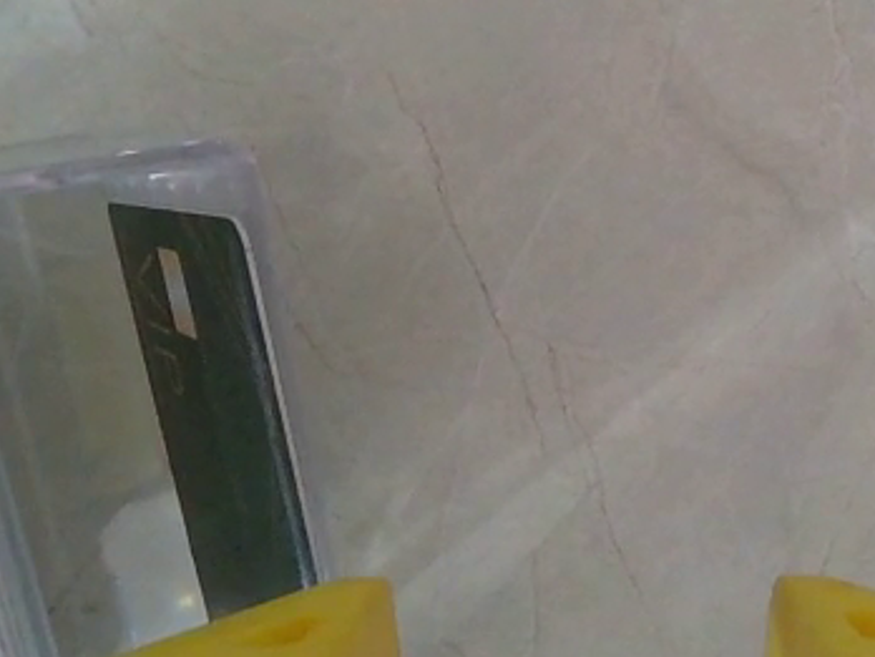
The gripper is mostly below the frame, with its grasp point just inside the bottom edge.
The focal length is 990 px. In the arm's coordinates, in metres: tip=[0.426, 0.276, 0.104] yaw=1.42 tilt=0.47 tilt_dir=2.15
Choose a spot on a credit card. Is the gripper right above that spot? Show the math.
Credit card: at (222, 419)
Spot straight below the gripper: (406, 391)
Offset right in the picture ≈ -0.031 m
Offset up in the picture ≈ 0.005 m (measured parallel to the ground, though from here the point appears below the landing spot)
Picture right, in the arm's axes = (cos(yaw), sin(yaw)) = (cos(1.42), sin(1.42)) = (0.150, 0.989)
Picture up, in the arm's axes = (-sin(yaw), cos(yaw)) = (-0.989, 0.150)
Move = offset right · picture right + offset up · picture up = -0.031 · (0.150, 0.989) + 0.005 · (-0.989, 0.150) = (-0.010, -0.030) m
Target = tip + move = (0.426, 0.276) + (-0.010, -0.030) = (0.416, 0.246) m
Length of the move = √((-0.010)² + (-0.030)²) = 0.032 m
Lined up (within 0.02 m)? 0.032 ≥ 0.02, so no
